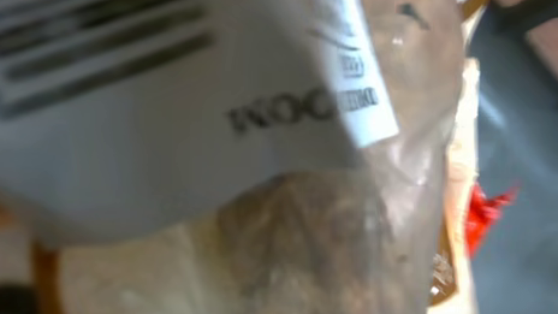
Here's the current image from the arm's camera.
**Question:** The surface at [550, 90] is how far from the surface at [524, 284] in mm? Number only.
**Answer:** 71

**Question:** The surface at [528, 167] is how far from the surface at [535, 270] in mm? Number only.
**Answer:** 39

**Question:** The surface at [521, 261] is how far from the surface at [494, 135] in mm? Number only.
**Answer:** 48

**Question:** How far away does the surface at [527, 43] sit from the point where this was shot in mm? Number only.
**Answer:** 125

**Question:** What distance is the surface at [494, 135] from the camera at in mm? Number only.
**Answer:** 138

**Question:** Could you estimate how far the surface at [528, 167] is from the camera in mm? Number only.
**Answer:** 139

**Question:** how far away is the surface at [535, 270] from the camera in this shot
(in mm) Number only.
**Answer:** 139

**Question:** How far is the surface at [550, 90] from me, looking through this camera in mm? Number only.
**Answer:** 129

